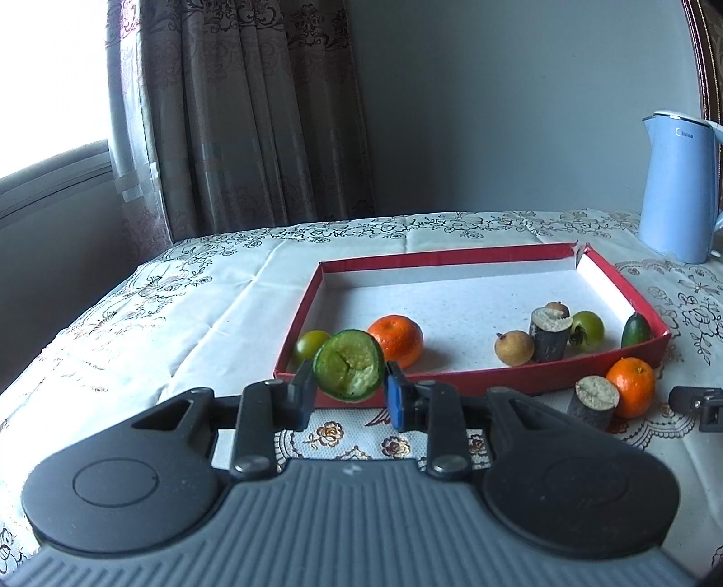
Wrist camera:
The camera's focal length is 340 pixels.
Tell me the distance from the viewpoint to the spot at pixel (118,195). It's about 0.672 m away.
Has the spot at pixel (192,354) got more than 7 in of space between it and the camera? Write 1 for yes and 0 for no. 1
